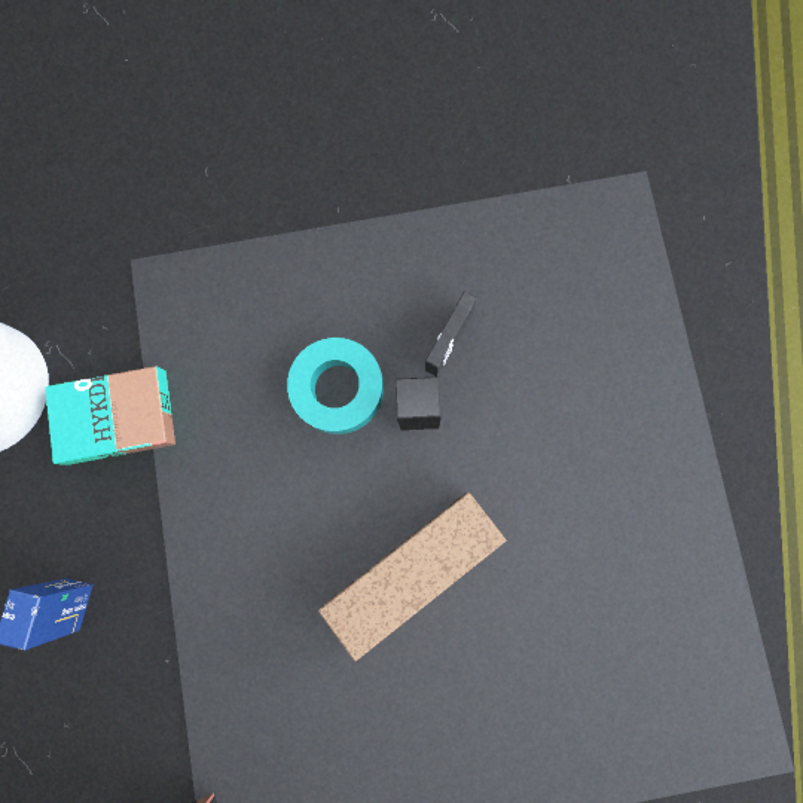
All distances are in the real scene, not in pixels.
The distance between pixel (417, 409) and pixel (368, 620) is 5.0 in.
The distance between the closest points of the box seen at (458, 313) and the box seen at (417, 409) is 0.4 in.
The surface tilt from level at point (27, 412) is 90°.
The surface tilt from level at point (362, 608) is 0°.
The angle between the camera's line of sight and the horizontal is 81°.
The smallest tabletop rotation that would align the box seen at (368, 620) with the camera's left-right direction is 37°.
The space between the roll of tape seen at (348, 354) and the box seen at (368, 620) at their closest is 3.0 in.
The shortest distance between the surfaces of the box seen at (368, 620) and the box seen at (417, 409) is 1.8 in.
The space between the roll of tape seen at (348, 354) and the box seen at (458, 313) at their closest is 1.1 in.
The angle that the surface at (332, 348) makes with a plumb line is 90°.
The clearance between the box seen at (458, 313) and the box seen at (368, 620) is 3.1 in.
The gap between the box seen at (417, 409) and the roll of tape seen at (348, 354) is 0.4 in.
